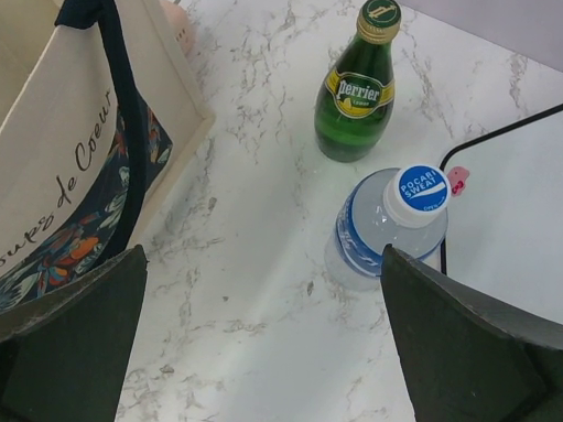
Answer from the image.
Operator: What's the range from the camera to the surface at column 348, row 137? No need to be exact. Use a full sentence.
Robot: In this image, the depth of the surface at column 348, row 137 is roughly 382 mm.
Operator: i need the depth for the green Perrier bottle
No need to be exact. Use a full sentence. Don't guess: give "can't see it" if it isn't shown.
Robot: Relative to the camera, the green Perrier bottle sits at a depth of 326 mm.
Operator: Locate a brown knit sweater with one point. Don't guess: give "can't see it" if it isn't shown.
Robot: can't see it
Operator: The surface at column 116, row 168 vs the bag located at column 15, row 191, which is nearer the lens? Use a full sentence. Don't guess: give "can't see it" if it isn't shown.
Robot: Weighing the surface at column 116, row 168 against the bag located at column 15, row 191 for camera distance, the nearer is the bag located at column 15, row 191.
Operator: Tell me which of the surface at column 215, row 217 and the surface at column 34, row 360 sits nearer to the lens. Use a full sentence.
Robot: Comparing the surface at column 215, row 217 and the surface at column 34, row 360, the smaller distance from the camera belongs to the surface at column 34, row 360.
